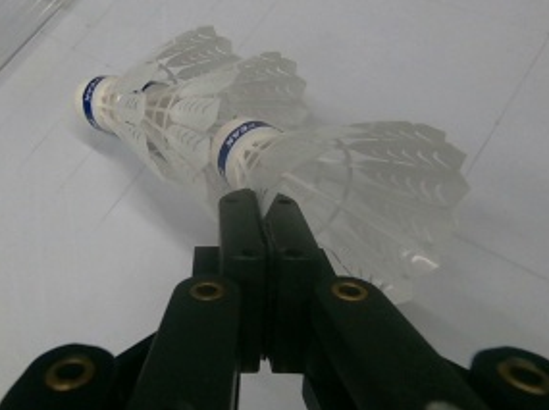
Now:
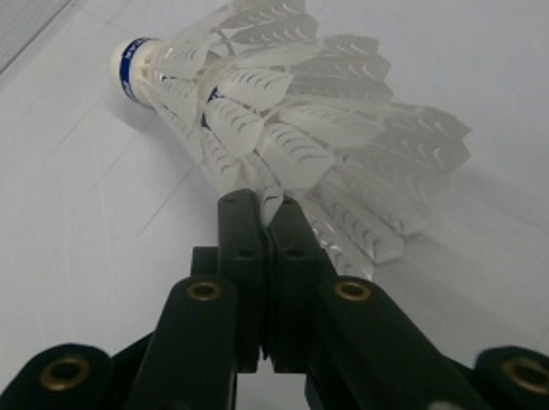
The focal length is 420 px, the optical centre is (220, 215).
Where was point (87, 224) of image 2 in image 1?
[55, 219]
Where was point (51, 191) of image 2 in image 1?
[24, 193]
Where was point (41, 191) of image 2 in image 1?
[15, 193]
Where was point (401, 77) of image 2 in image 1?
[307, 95]
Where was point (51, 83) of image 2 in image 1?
[23, 101]
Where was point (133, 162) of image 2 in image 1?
[93, 167]
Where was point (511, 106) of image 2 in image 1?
[388, 118]
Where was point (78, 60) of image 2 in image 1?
[46, 81]
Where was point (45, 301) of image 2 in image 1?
[19, 283]
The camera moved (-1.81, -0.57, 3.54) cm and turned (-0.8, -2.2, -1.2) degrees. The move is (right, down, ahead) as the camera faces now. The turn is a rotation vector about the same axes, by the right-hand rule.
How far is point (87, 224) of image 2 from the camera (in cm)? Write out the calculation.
Same point in image 1: (55, 219)
Lens distortion: small
With the camera's turn undone = (55, 219) rotated by (0.8, 2.2, 1.2) degrees = (73, 210)
Shift in x = 73 - 87 = -14 px
Pixels from centre = 73 - 220 = -147 px
Depth = (focal length * move right - pixels from centre * move ahead) / shift = (420 * (-1.81) - (-147) * 3.54) / (-14) = (-760.2 - (-520.38)) / (-14) = -239.82 / (-14) = 17.1 cm
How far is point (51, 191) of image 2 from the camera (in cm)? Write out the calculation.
Same point in image 1: (24, 193)
Lens distortion: small
With the camera's turn undone = (24, 193) rotated by (0.8, 2.2, 1.2) degrees = (44, 184)
Shift in x = 44 - 51 = -7 px, too small to triangulate
Estimated depth ~ 17.3 cm
